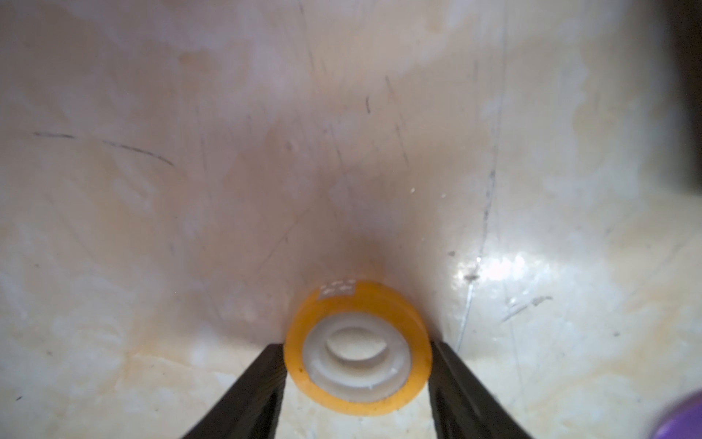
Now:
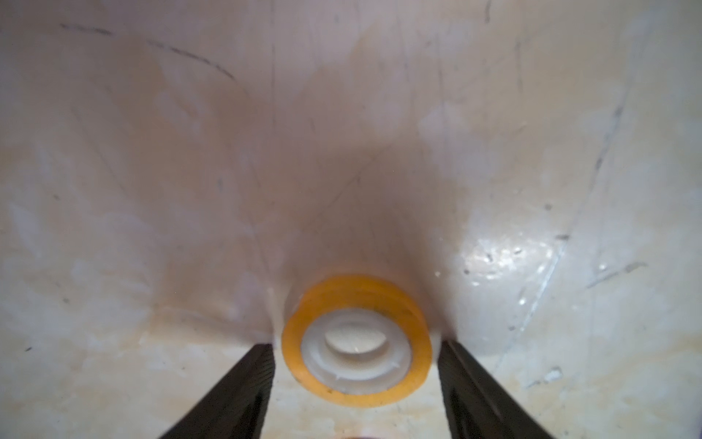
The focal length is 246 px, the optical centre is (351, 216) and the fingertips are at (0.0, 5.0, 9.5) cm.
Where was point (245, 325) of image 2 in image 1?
[206, 368]
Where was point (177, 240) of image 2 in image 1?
[141, 296]
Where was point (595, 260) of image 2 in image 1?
[504, 296]
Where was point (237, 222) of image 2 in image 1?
[189, 279]
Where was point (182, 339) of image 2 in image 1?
[153, 383]
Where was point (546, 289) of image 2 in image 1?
[466, 324]
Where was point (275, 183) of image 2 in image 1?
[217, 245]
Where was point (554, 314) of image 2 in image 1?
[479, 346]
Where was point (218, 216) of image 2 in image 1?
[173, 275]
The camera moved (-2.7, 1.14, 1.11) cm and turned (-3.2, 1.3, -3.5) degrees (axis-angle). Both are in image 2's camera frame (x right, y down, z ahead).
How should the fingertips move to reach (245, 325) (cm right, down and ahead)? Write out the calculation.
Same point in image 1: (206, 368)
Lens distortion: small
Corrected for the turn = (206, 368) rotated by (3.2, -1.3, 3.5) degrees = (195, 343)
Shift in x = 195 - 245 = -50 px
Pixels from centre = 195 - 351 = -156 px
Depth = (focal length * move right - pixels from centre * move ahead) / shift = (246 * (-2.7) - (-156) * 1.11) / (-50) = (-664.2 - (-173.16)) / (-50) = -491.04 / (-50) = 9.8 cm
Right of the camera: about -4.3 cm
Down from the camera: about 4.1 cm
Offset = (right, down, depth) - fingertips = (-4.3, 4.1, 9.8) - (0.0, 5.0, 9.5) = (-4.3, -0.9, 0.3) cm
If I closed now, would that point be between the fingertips? maybe
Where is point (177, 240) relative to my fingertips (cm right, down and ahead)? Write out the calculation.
Same point in image 1: (141, 296)
Lens distortion: small
Corrected for the turn = (141, 296) rotated by (3.2, -1.3, 3.5) degrees = (130, 269)
Shift in x = 130 - 177 = -47 px
Pixels from centre = 130 - 351 = -221 px
Depth = (focal length * move right - pixels from centre * move ahead) / shift = (246 * (-2.7) - (-221) * 1.11) / (-47) = (-664.2 - (-245.31)) / (-47) = -418.89 / (-47) = 8.9 cm
Right of the camera = (x - centre x) * depth / focal length = (177 - 351) * 8.9 / 246 = -6.3 cm
Down from the camera = (y - centre y) * depth / focal length = (240 - 216) * 8.9 / 246 = 0.9 cm
Offset = (right, down, depth) - fingertips = (-6.3, 0.9, 8.9) - (0.0, 5.0, 9.5) = (-6.3, -4.1, -0.6) cm
If I closed now, would that point be between the fingertips? no
